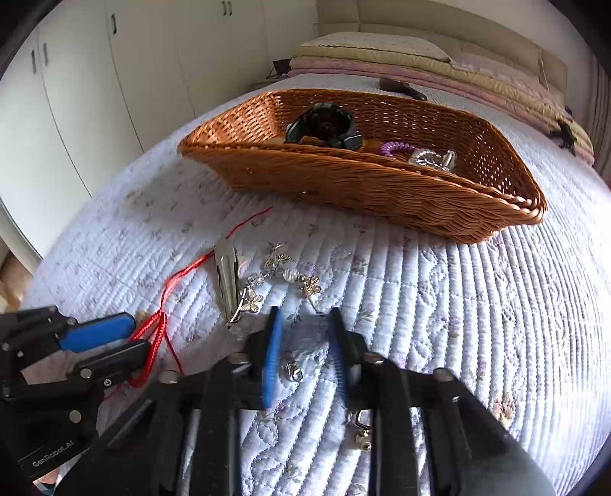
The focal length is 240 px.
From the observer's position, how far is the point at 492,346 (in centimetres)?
9.9

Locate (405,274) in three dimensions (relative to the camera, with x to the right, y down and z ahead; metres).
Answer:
(0.064, 0.013, 0.139)

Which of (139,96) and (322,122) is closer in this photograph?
(322,122)

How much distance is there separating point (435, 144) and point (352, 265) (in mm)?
193

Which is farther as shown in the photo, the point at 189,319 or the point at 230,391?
the point at 189,319

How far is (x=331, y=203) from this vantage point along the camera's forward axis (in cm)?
17.6

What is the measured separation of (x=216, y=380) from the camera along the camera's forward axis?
66 millimetres

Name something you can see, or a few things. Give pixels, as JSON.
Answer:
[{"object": "basket", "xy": [382, 191]}, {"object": "crystal chain", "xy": [292, 368]}]

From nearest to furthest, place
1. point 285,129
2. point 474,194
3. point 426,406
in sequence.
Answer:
point 426,406
point 474,194
point 285,129

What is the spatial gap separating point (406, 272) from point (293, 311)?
7.4cm

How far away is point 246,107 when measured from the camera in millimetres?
225

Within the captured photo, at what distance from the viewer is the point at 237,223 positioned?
182 mm

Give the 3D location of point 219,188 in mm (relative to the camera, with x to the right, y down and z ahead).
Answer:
(-86, -67, 220)

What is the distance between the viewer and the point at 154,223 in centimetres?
19.6

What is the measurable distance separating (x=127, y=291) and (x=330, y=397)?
16.5cm

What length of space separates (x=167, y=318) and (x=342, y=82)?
0.803m

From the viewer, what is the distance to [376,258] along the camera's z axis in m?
0.149

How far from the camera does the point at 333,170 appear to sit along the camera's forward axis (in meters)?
0.119
